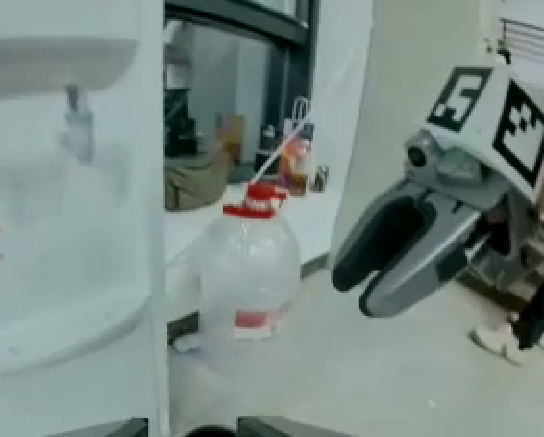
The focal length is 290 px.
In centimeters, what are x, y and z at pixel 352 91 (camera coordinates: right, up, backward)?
(35.6, 54.4, -127.1)

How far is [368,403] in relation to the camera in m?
0.766

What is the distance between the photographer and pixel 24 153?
212 mm

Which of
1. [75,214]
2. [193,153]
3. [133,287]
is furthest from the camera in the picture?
[193,153]

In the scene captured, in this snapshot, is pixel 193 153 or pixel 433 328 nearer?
pixel 433 328

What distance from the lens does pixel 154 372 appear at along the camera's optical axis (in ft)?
1.304

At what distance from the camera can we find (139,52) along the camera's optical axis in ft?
0.837

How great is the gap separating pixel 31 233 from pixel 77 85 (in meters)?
0.158

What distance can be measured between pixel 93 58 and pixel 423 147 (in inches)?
11.29

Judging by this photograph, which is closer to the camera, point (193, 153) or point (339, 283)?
point (339, 283)

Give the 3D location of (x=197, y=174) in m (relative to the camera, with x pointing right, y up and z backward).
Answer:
(-0.216, 0.135, -0.848)

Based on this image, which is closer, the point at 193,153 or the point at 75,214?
the point at 75,214

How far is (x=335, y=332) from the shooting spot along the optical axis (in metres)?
1.053

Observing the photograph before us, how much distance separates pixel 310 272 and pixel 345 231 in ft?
0.836

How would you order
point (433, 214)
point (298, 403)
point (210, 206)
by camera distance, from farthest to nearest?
point (210, 206) > point (298, 403) > point (433, 214)

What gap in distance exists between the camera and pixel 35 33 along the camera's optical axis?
0.173 metres

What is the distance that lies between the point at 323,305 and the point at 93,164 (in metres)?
1.108

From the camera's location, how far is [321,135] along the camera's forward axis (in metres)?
1.234

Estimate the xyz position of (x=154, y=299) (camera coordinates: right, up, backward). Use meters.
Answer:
(-0.155, -0.107, -0.356)

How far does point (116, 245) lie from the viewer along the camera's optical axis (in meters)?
0.313

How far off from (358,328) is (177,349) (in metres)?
0.697

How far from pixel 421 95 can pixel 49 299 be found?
1.323 m

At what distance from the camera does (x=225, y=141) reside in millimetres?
1503
